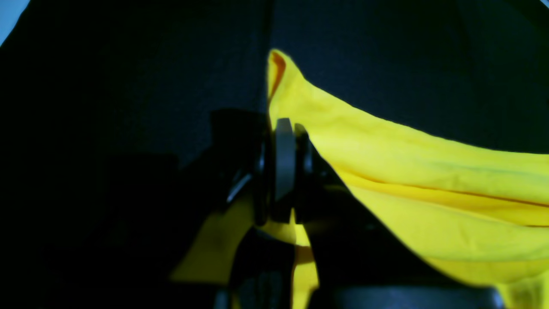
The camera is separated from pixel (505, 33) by 34.4 centimetres.
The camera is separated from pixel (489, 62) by 30.8 centimetres.
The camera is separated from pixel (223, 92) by 21.3 centimetres.
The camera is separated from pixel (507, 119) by 26.9 centimetres.
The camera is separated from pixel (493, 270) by 18.7 centimetres.
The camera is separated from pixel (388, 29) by 29.3 centimetres.
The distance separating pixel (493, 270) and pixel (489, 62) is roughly 27.2 centimetres.
